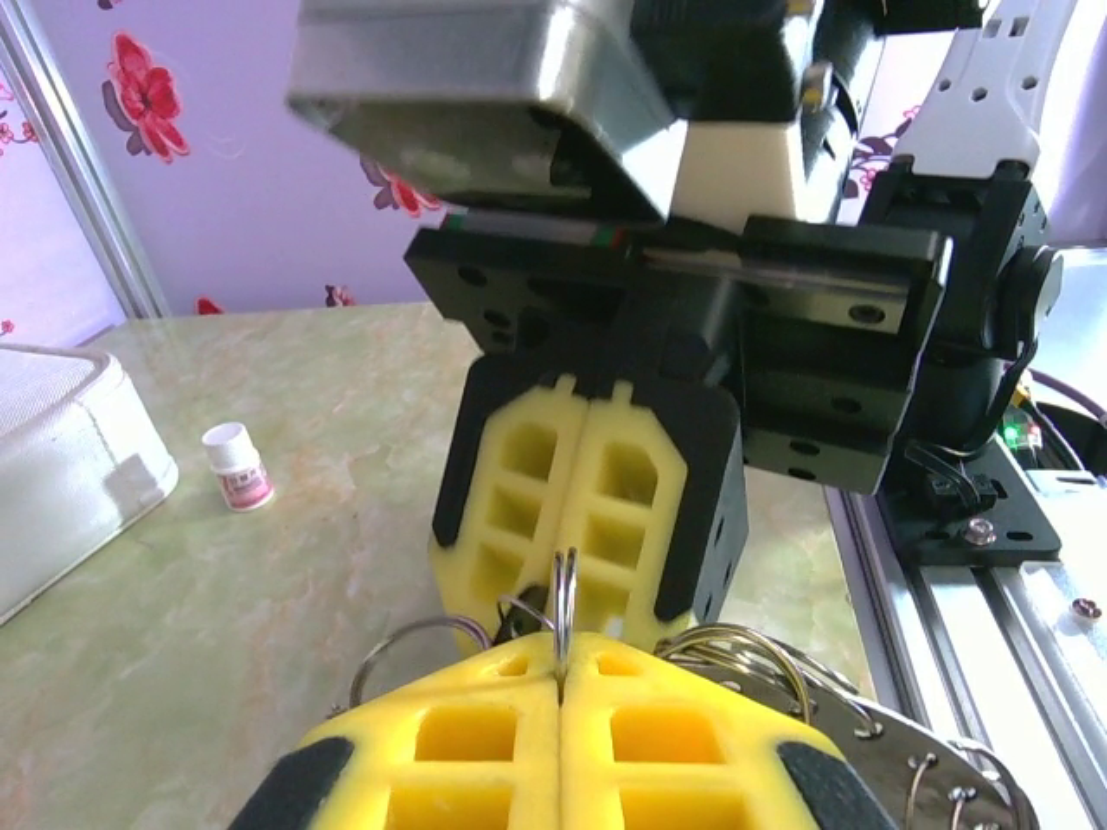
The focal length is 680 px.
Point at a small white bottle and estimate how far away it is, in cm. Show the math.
Pixel: (232, 453)
Opposite edges: (218, 425), (255, 507)
Span in the image = √((255 − 218)² + (507 − 425)²) = 90 px
Real span ≈ 5.5 cm
Depth = focal length × real span ÷ span in the image = 680 × 5.5 ÷ 90 = 41.6 cm
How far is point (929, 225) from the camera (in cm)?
30.2
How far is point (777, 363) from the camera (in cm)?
13.5
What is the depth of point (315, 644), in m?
0.325
